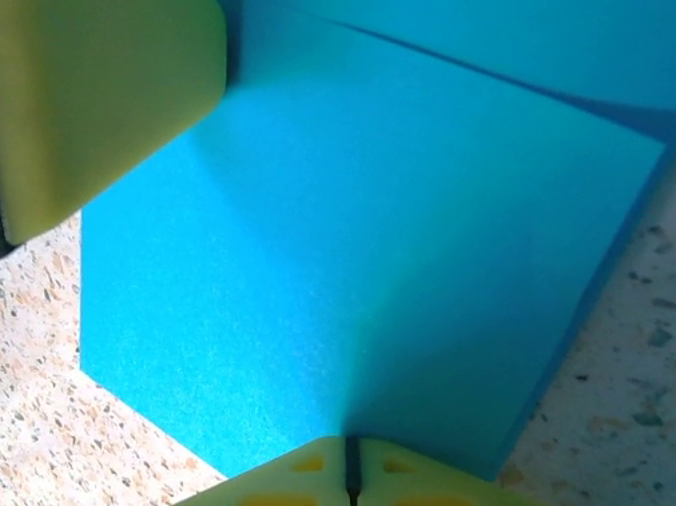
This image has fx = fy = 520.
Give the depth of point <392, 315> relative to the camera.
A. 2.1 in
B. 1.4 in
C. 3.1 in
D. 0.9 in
C
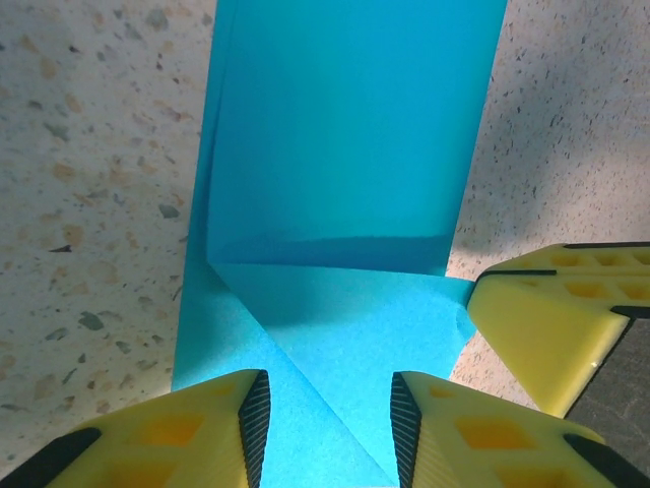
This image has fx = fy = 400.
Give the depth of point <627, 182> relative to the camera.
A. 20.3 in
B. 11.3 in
B
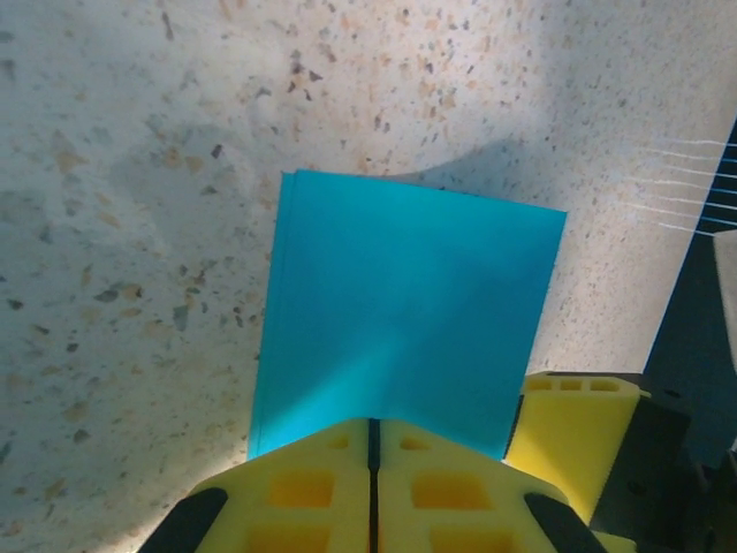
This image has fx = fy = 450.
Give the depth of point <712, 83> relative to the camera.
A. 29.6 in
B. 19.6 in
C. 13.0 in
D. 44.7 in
C
